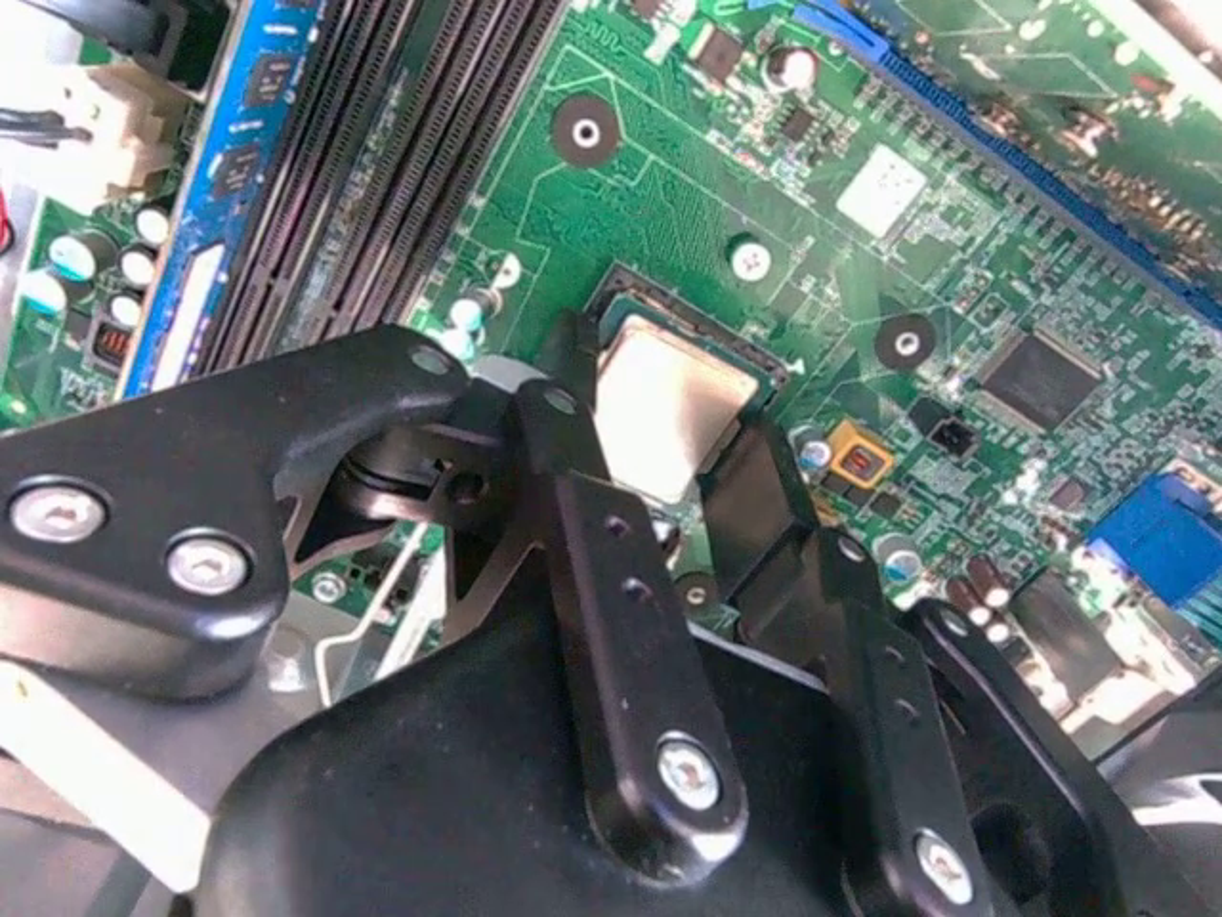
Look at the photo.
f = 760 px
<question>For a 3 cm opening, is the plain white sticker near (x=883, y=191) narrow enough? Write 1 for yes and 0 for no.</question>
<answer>1</answer>
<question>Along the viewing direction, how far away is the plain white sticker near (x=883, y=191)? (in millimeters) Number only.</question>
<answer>138</answer>
